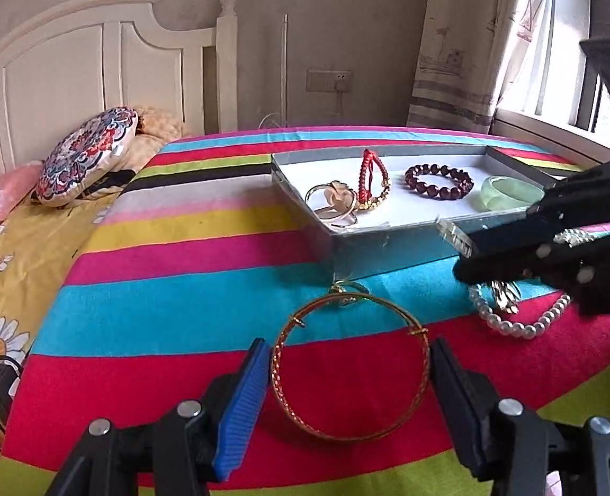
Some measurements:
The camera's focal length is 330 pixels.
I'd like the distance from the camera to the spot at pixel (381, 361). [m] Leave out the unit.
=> 0.141
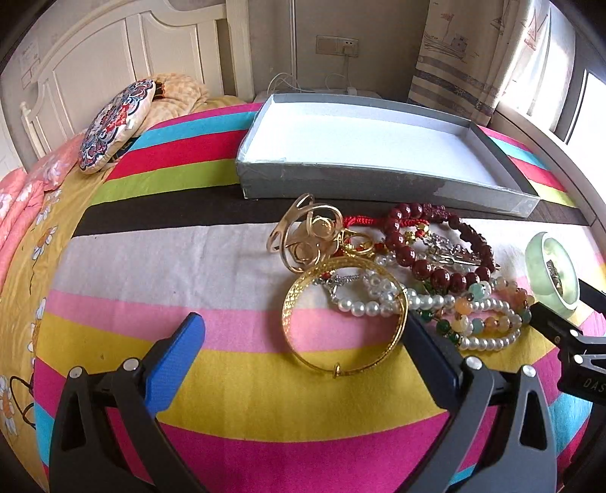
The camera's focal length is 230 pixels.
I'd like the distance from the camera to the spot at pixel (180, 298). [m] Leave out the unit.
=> 0.123
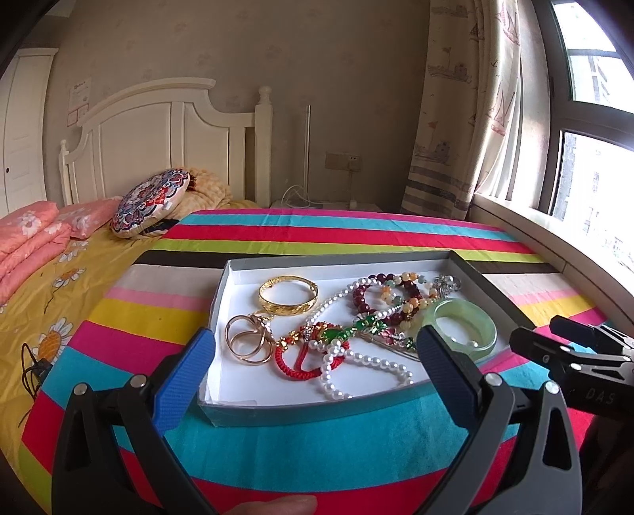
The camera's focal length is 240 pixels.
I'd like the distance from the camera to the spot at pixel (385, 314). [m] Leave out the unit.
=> 0.206
